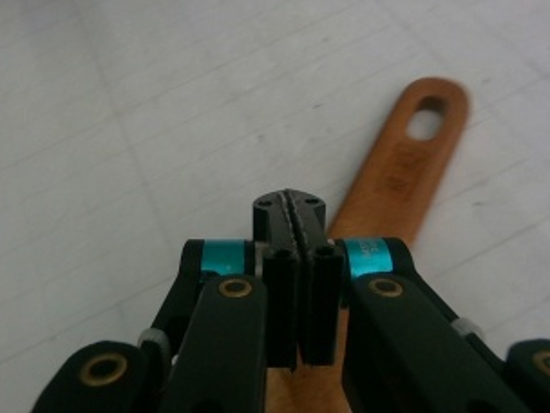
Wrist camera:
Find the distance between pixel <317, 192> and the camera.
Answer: 140 mm
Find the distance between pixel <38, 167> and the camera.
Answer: 157 mm
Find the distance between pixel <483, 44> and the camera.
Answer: 162 mm
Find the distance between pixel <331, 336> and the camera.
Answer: 78 mm
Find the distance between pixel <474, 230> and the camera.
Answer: 129 mm
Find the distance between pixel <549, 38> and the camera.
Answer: 160 mm
